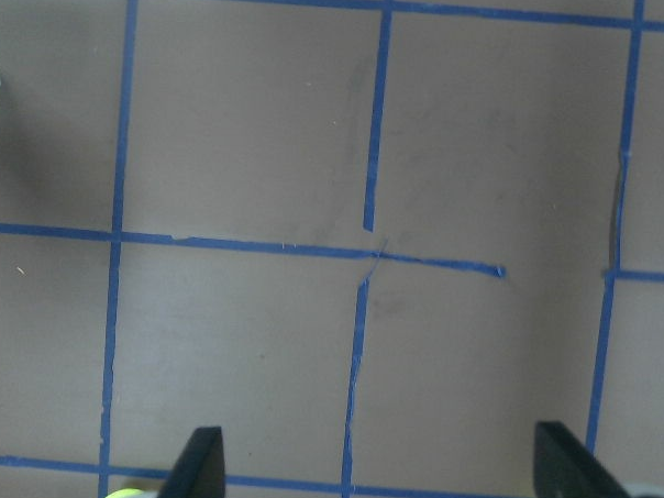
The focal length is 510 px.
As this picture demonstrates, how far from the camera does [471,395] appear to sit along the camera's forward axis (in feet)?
1.649

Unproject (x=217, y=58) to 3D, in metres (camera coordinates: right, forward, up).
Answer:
(-0.110, 0.492, 0.183)

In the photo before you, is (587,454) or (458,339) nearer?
(587,454)

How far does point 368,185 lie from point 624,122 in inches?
9.92

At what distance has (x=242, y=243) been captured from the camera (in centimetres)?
50.0

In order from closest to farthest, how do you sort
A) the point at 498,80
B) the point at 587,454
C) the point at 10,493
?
the point at 587,454
the point at 498,80
the point at 10,493

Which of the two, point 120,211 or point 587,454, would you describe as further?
point 120,211

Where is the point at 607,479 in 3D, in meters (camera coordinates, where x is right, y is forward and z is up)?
(0.061, 0.112, -0.051)

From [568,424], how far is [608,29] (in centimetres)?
38.5

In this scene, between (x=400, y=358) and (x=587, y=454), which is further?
(x=400, y=358)

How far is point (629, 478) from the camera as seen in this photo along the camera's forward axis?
19.82 inches

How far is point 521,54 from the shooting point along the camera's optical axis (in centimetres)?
48.5

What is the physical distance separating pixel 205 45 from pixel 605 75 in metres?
0.383

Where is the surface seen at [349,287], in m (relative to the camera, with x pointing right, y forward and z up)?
(0.017, 0.500, -0.038)

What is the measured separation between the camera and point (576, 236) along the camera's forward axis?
1.616 feet

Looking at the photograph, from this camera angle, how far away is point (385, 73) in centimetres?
48.9

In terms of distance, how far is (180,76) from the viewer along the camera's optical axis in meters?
0.494

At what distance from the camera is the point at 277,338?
19.86 inches

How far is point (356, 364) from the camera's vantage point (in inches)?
19.84

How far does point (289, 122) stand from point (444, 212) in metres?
0.173

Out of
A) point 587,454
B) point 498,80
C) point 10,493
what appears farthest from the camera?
point 10,493

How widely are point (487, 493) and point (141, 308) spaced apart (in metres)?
0.391

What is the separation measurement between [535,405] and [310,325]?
23.6 cm
